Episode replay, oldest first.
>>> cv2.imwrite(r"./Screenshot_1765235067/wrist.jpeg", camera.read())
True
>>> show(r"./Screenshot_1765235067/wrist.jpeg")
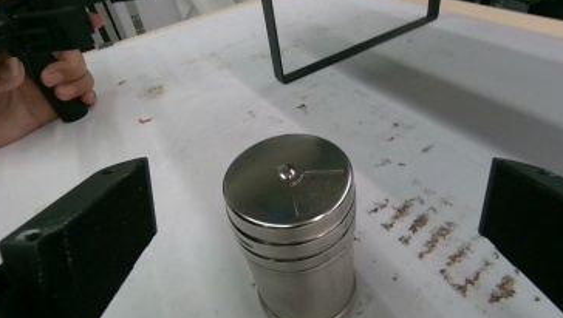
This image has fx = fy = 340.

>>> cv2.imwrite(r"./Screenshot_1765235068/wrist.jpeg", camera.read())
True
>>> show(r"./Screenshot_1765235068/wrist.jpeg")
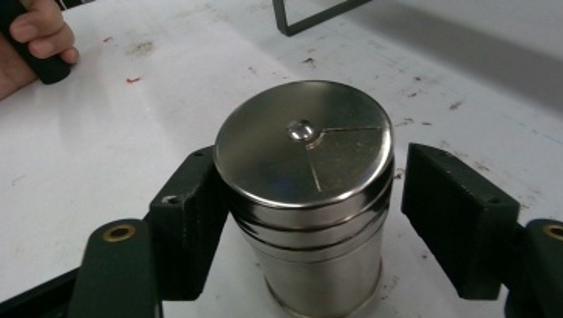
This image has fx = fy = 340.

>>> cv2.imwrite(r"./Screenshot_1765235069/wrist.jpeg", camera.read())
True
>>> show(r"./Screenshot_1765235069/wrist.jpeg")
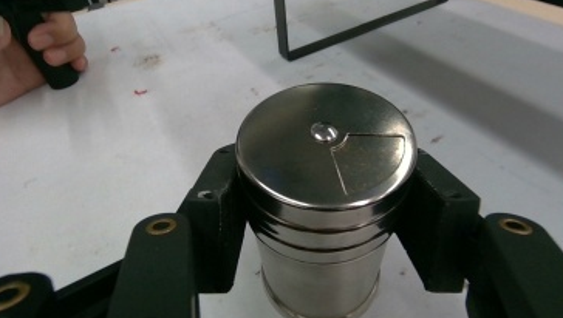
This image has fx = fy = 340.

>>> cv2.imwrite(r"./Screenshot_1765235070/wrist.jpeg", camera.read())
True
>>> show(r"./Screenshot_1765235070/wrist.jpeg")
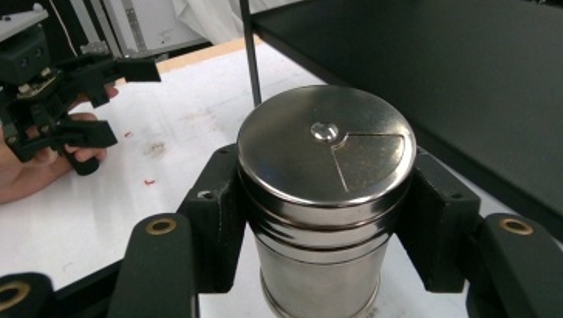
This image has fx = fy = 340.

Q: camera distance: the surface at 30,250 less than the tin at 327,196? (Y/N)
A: N
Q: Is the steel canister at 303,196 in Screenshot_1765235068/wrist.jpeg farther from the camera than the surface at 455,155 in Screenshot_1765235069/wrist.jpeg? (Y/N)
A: N
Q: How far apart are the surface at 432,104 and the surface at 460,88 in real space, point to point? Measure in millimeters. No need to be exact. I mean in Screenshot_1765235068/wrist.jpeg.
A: 22
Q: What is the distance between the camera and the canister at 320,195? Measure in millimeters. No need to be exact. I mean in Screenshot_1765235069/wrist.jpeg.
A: 67
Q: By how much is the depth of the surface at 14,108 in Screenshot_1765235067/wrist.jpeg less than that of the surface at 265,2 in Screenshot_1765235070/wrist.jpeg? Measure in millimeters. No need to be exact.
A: 1518
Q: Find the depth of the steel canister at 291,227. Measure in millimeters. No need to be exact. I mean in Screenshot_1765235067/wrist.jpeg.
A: 90
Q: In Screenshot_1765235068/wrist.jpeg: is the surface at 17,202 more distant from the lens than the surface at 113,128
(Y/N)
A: N
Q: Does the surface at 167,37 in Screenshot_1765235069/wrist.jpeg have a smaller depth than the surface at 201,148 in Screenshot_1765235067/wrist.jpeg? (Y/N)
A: N
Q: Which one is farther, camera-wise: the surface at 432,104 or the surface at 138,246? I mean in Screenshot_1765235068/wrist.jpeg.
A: surface at 432,104
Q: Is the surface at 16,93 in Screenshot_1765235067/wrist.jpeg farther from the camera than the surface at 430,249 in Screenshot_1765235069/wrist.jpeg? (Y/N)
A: Y
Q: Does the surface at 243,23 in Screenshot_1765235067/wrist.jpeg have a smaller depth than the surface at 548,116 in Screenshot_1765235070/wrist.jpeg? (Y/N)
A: N
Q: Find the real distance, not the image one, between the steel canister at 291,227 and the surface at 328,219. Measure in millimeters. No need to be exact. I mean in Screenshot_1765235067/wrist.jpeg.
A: 10
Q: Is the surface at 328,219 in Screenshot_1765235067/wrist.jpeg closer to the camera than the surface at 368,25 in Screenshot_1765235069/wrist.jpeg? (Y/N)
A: Y
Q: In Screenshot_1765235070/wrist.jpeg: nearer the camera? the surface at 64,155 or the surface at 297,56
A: surface at 297,56
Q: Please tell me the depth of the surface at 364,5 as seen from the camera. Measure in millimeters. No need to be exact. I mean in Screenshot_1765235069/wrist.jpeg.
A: 367
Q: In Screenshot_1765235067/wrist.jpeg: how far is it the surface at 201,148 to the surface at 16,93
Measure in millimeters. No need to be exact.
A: 179
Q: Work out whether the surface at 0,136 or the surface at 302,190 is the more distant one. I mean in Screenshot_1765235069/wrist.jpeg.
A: surface at 0,136
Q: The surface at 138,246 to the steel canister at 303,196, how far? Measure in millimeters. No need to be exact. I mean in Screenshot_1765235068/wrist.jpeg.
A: 32
